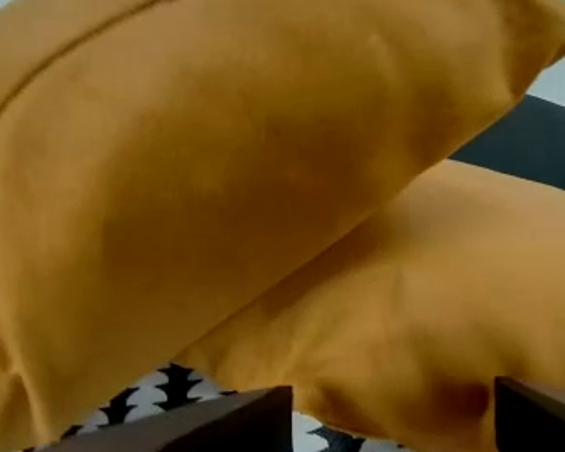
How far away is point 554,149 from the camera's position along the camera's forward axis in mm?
405

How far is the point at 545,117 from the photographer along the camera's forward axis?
400 millimetres

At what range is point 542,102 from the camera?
16.17 inches

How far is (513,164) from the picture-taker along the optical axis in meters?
0.44

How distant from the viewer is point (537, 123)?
1.331ft

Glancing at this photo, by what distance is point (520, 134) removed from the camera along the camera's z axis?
41.8 centimetres

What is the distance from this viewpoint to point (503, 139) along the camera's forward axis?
1.403ft
